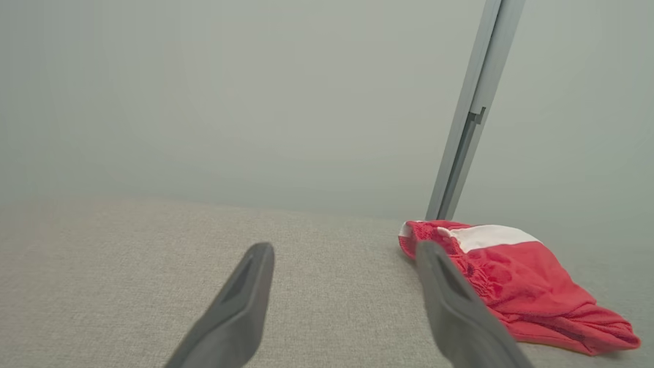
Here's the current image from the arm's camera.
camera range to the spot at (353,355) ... 24.2 centimetres
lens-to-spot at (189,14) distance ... 62.9 centimetres
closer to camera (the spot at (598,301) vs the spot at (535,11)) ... the spot at (598,301)
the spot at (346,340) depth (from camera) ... 25.4 centimetres
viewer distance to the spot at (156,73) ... 65.4 centimetres
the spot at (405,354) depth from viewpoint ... 24.7 centimetres
